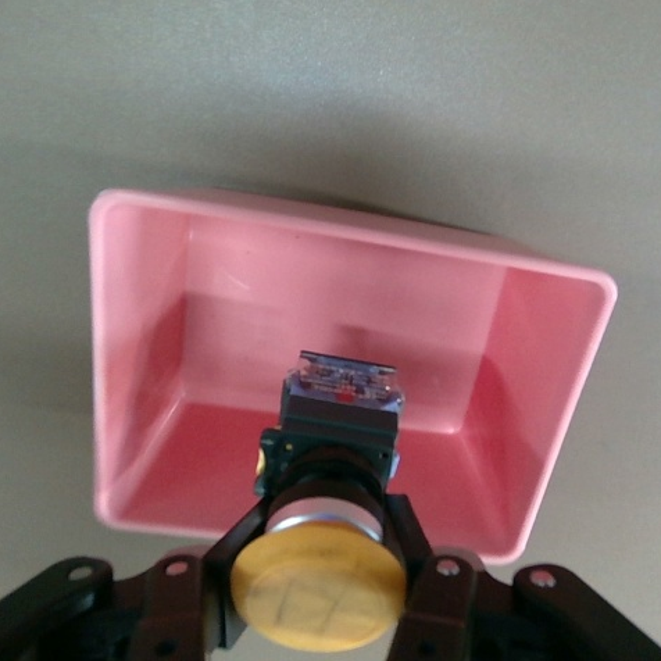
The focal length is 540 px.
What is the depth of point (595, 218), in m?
0.220
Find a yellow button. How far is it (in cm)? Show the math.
Pixel: (315, 585)
Edge pixels: (232, 586), (404, 586)
Span in pixels = 404 - 232 = 172 px
True span ~ 3.7 cm
Depth = focal length * true span / span in pixels = 540 * 3.7 / 172 = 11.6 cm
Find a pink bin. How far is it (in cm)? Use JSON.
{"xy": [217, 285], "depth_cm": 21.7}
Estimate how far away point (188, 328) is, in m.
0.223
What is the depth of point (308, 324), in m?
0.226
